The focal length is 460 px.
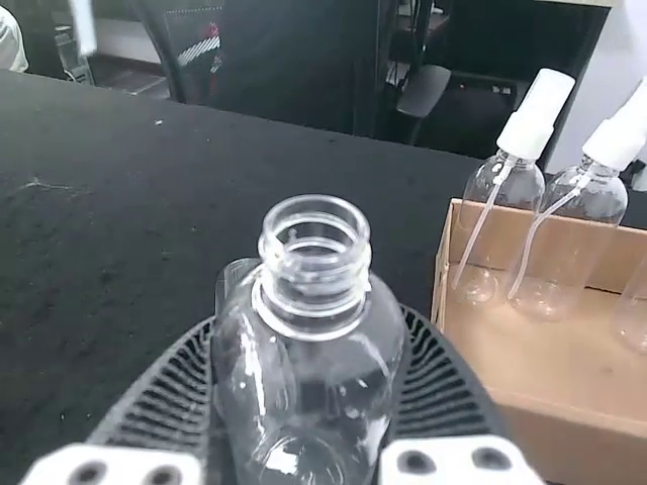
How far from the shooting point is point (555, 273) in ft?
0.884

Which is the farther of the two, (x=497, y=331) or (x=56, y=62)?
(x=56, y=62)

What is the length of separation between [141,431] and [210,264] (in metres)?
0.223

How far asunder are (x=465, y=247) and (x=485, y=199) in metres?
0.035

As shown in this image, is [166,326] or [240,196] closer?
[166,326]

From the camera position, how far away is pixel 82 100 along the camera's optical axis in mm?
490

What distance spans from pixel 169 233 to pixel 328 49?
1.679 ft

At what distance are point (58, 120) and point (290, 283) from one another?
1.511 ft

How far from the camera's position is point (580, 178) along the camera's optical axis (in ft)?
0.803

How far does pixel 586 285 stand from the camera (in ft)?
0.965

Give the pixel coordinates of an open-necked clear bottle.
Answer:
[308,334]

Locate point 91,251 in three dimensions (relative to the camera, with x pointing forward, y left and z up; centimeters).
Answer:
(31.3, 15.4, -0.9)

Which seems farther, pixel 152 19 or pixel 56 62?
pixel 56 62

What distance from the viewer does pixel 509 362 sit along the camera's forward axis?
0.251 metres

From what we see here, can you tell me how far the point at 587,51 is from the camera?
1503mm

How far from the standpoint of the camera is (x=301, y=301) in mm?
90

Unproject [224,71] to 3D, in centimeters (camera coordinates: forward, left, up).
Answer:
(81.9, 16.5, 29.6)

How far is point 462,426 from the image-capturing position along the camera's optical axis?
87 mm
